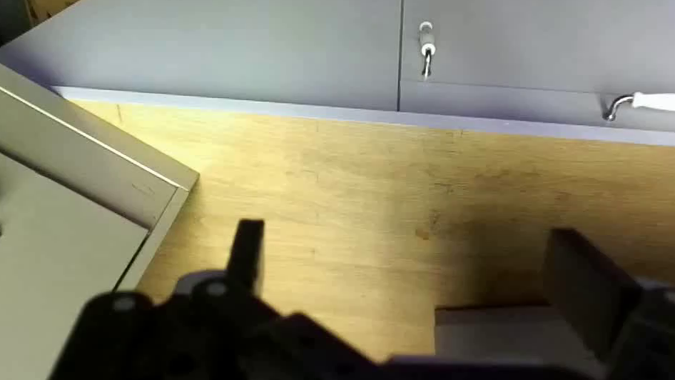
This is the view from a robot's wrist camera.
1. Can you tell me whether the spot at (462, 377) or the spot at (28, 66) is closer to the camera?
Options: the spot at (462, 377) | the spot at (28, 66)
the spot at (462, 377)
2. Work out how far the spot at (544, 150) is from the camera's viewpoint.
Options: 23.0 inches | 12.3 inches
23.0 inches
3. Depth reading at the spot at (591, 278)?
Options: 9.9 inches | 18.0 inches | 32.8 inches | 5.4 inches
5.4 inches
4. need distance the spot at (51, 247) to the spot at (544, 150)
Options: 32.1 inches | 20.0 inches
20.0 inches
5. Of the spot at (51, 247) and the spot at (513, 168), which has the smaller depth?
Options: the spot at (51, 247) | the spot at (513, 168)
the spot at (51, 247)
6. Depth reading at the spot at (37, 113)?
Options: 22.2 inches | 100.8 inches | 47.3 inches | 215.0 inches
22.2 inches
